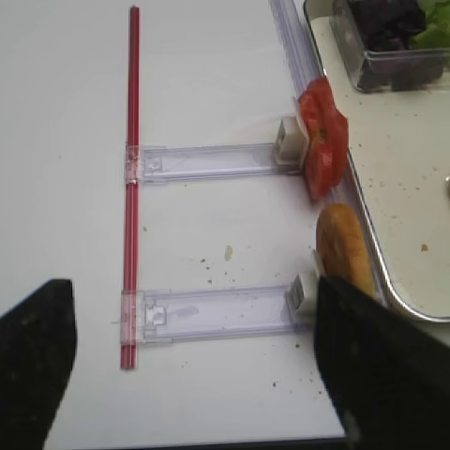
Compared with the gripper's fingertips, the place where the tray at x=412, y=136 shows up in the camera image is higher.
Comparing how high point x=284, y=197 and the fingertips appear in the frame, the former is higher.
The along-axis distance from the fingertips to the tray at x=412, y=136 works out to 31cm.
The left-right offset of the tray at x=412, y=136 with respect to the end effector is 20cm right.
